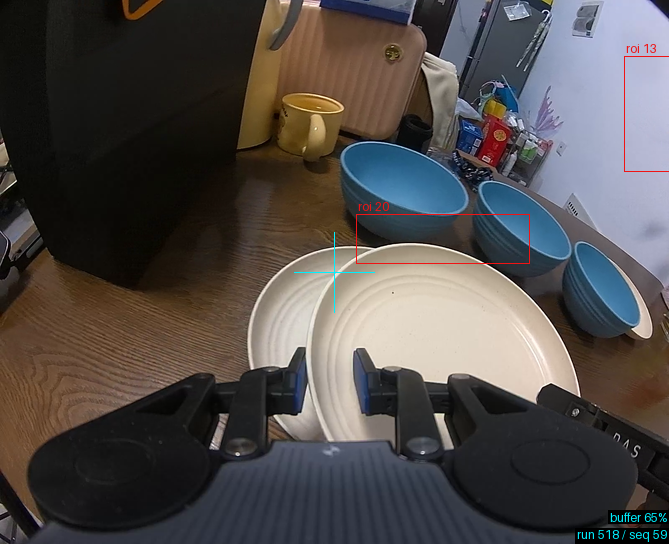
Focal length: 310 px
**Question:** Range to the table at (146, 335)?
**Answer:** Seen from the camera, the table at (146, 335) lies at a depth of 9 in.

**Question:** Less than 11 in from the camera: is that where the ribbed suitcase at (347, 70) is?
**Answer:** no

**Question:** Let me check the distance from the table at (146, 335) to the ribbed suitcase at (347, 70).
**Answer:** The direct distance between the table at (146, 335) and the ribbed suitcase at (347, 70) works out to 19 in.

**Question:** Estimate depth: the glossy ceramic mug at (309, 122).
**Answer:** The glossy ceramic mug at (309, 122) sits 16 in from the camera.

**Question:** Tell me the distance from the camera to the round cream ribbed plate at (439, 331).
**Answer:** Measured from the camera, the round cream ribbed plate at (439, 331) is 8 in away.

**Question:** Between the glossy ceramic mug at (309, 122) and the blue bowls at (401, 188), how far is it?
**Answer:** The 3D distance between the blue bowls at (401, 188) and the glossy ceramic mug at (309, 122) comes to 6 in.

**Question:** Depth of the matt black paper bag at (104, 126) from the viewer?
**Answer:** The range from the camera to the matt black paper bag at (104, 126) is 6 in.

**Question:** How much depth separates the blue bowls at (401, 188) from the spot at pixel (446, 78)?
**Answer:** The range offset of the spot at pixel (446, 78) beyond the blue bowls at (401, 188) is 9 in.

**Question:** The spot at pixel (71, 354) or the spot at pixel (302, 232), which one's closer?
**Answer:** Between the spot at pixel (302, 232) and the spot at pixel (71, 354), the one that comes first in depth is the spot at pixel (71, 354).

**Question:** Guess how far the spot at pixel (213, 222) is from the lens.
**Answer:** The range from the camera to the spot at pixel (213, 222) is 13 in.

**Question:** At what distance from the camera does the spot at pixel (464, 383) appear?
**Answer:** The depth at the spot at pixel (464, 383) is 4 in.

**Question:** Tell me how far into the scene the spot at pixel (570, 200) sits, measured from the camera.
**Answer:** Relative to the camera, the spot at pixel (570, 200) sits at a depth of 51 in.

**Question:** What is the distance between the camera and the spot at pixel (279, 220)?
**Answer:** The depth of the spot at pixel (279, 220) is 13 in.

